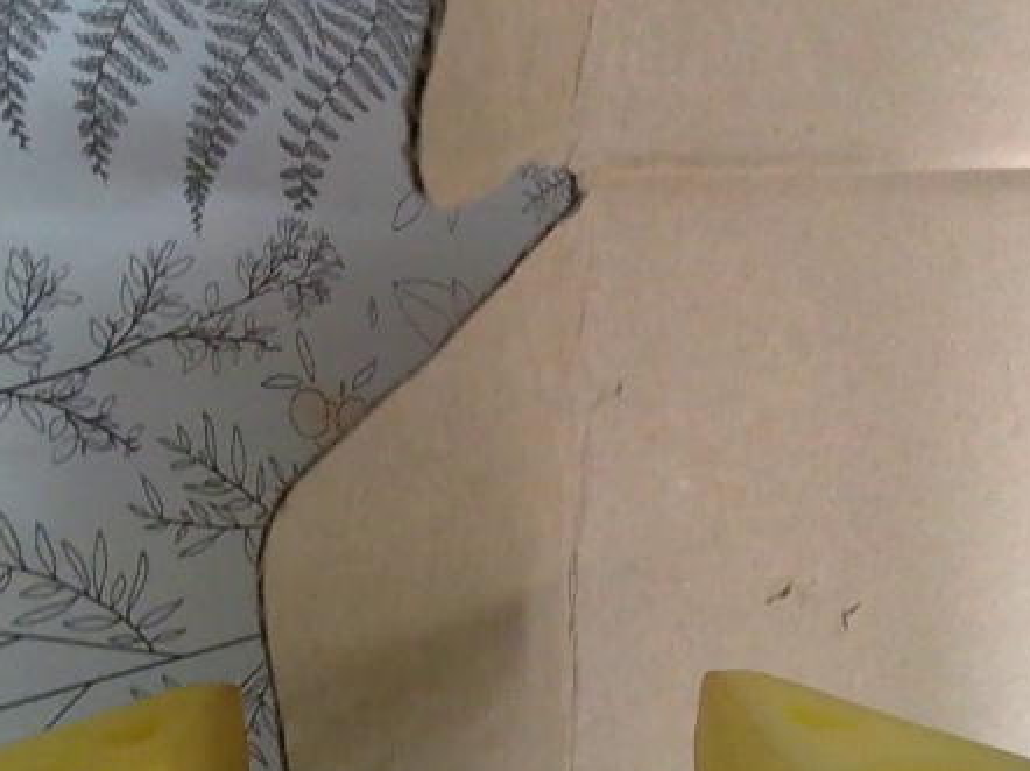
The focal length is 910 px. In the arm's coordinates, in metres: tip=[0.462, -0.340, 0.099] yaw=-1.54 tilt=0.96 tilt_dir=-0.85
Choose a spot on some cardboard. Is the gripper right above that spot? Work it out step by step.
Cardboard: at (823, 411)
Spot straight below the gripper: (454, 718)
Offset right in the image ≈ 0.073 m
Offset up in the image ≈ 0.035 m
Image right, in the arm's axes = (cos(yaw), sin(yaw)) = (cos(-1.54), sin(-1.54)) = (0.031, -1.000)
Image up, in the arm's axes = (-sin(yaw), cos(yaw)) = (1.000, 0.031)
Move = offset right · image right + offset up · image up = 0.073 · (0.031, -1.000) + 0.035 · (1.000, 0.031) = (0.037, -0.072) m
New position = tip + move = (0.462, -0.340) + (0.037, -0.072) = (0.499, -0.412) m
Distance to move = √(0.037² + (-0.072)²) = 0.081 m
Lined up (within 0.02 m)? 0.081 ≥ 0.02, so no
